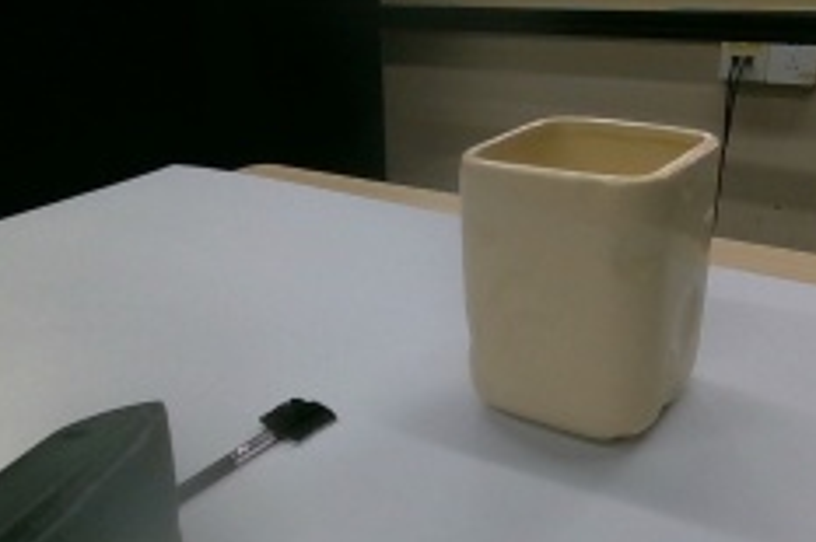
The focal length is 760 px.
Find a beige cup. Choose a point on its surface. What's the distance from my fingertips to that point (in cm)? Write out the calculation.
Where the fingertips would meet: pixel (534, 420), depth ≈ 11.2 cm
Beige cup: pixel (586, 190), depth ≈ 25.4 cm
Ahead = object depth - fingertip depth = 25.4 - 11.2 = 14.2 cm
Right of the fingertips ≈ 2.8 cm
Down from the fingertips ≈ -6.8 cm
Total distance = sqrt(ahead^2 + right^2 + down^2) = sqrt(14.2^2 + 2.8^2 + (-6.8)^2) = 16.0 cm
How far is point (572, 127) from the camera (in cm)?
32.7
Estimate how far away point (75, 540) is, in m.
0.067
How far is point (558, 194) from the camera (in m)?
0.259
